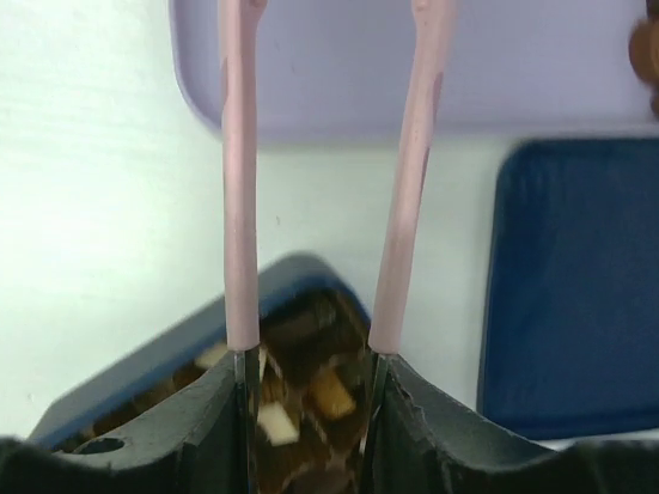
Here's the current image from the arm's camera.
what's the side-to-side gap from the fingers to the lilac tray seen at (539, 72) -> right by 12.0 cm
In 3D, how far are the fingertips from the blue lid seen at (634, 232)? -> roughly 25.2 cm
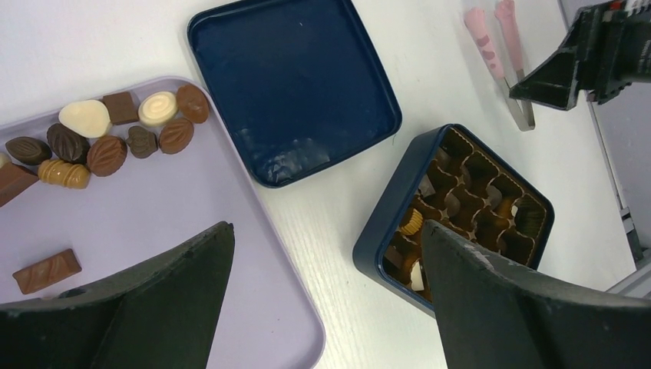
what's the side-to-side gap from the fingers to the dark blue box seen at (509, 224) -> right by 20.6 cm
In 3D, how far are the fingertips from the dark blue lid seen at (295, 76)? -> roughly 24.5 cm
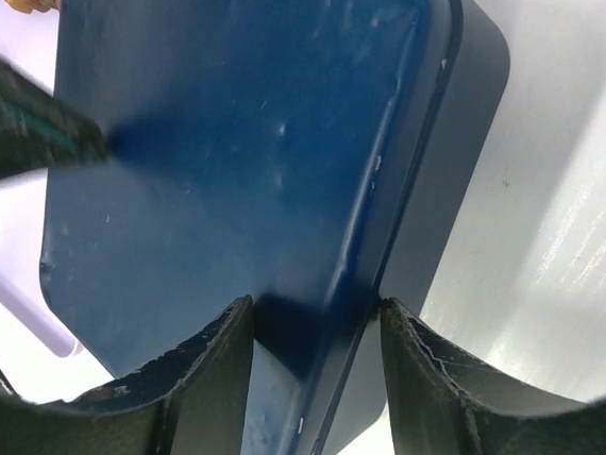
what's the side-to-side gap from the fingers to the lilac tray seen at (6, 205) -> left by 27.1 cm
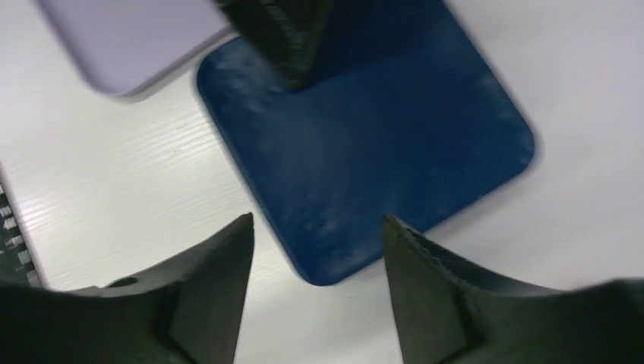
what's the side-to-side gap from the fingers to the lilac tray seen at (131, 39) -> left by 17.2 cm
